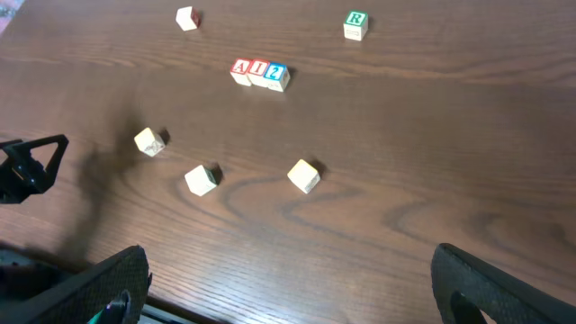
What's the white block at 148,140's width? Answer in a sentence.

The span of the white block at 148,140 from edge to edge is 41 mm.

